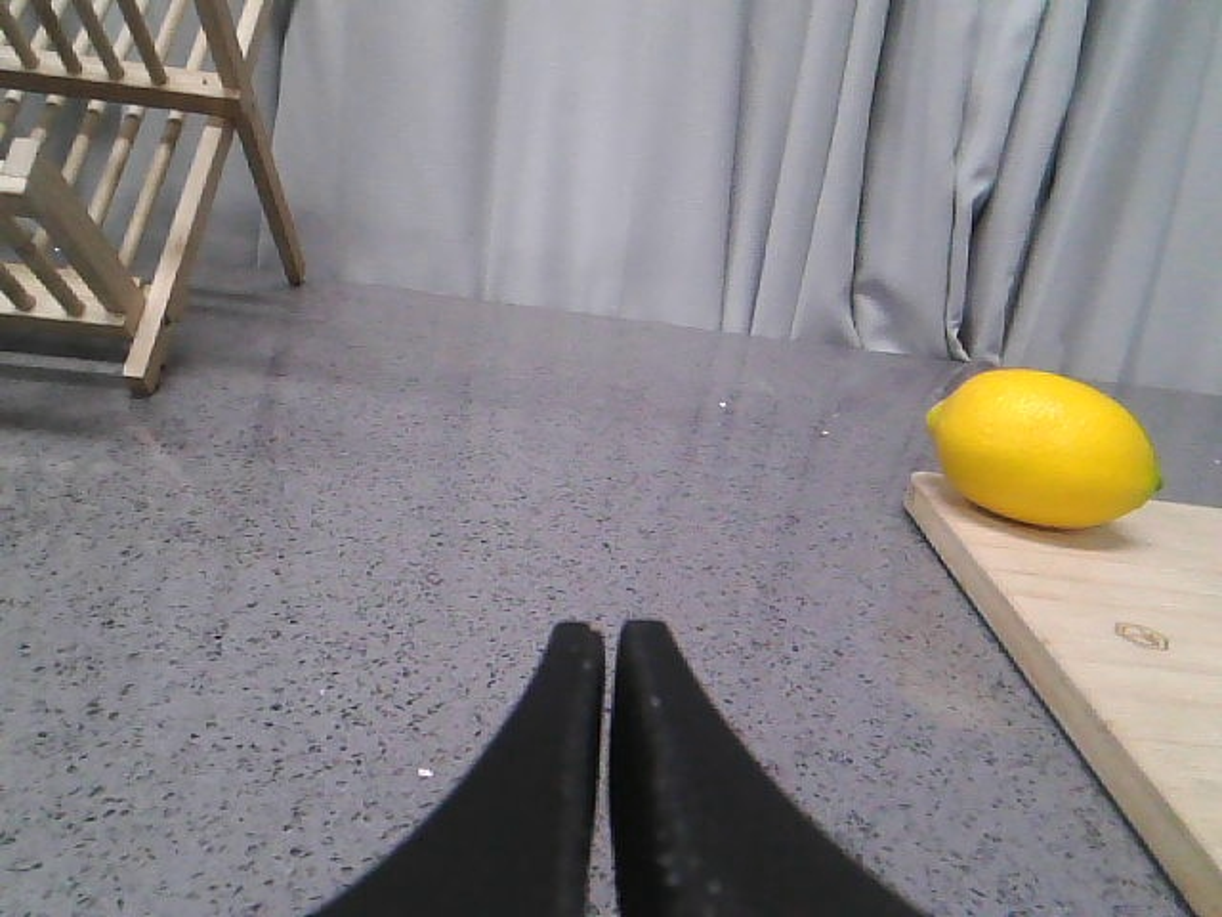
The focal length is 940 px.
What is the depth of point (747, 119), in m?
0.737
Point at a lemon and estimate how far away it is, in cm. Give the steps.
Position in the image: (1037, 447)
Endpoints: (1020, 521), (1067, 379)
Size in pixels = √((1067 - 1020)² + (521 - 379)²) = 150 px
Physical size ≈ 6.2 cm
Distance = focal length × physical size / size in pixels = 940 × 6.2 / 150 = 38.9 cm
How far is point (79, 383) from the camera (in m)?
0.466
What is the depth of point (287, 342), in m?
0.580
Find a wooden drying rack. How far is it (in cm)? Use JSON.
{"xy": [65, 48], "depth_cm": 50.2}
